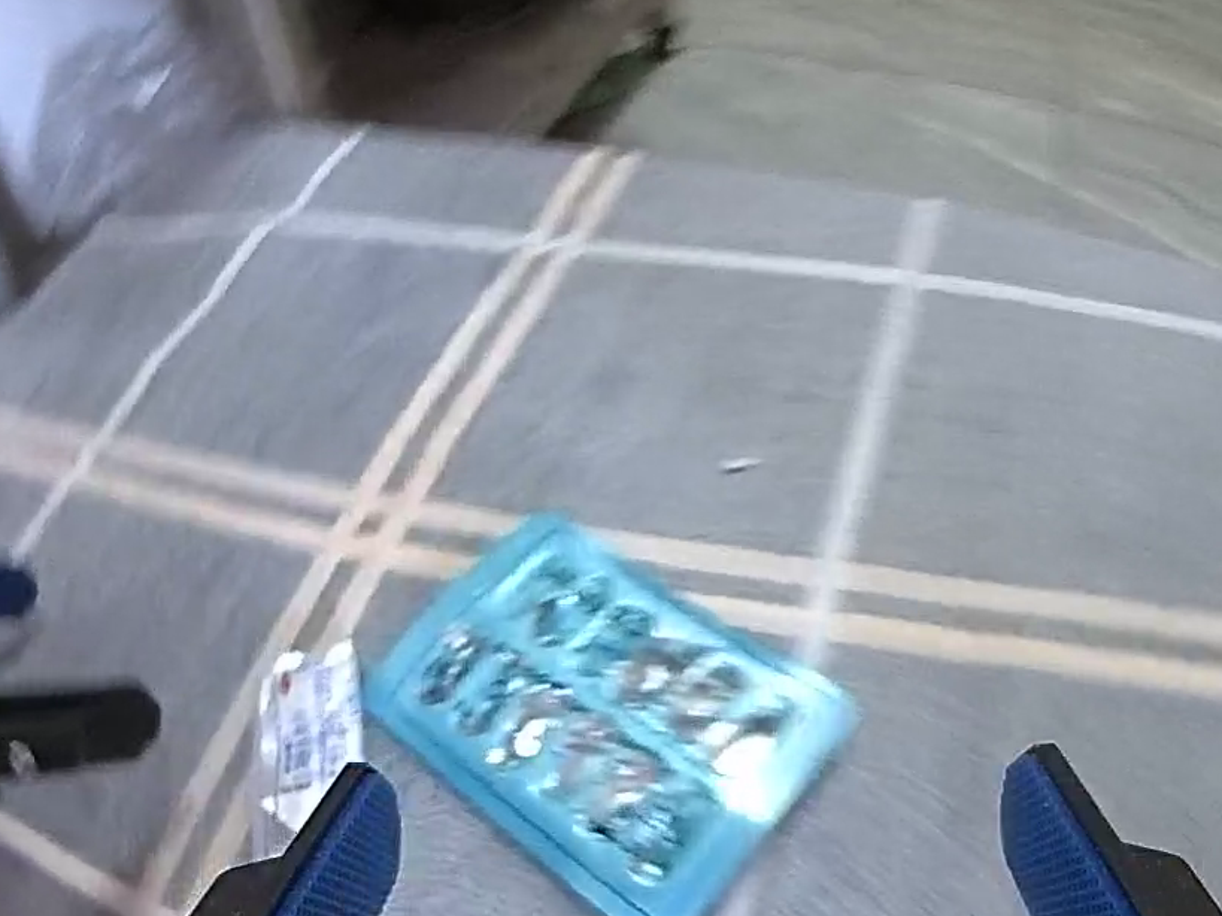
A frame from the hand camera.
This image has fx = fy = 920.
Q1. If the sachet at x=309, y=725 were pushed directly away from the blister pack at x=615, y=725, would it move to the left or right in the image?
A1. left

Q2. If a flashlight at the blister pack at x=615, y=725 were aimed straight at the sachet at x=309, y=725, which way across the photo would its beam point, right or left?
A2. left

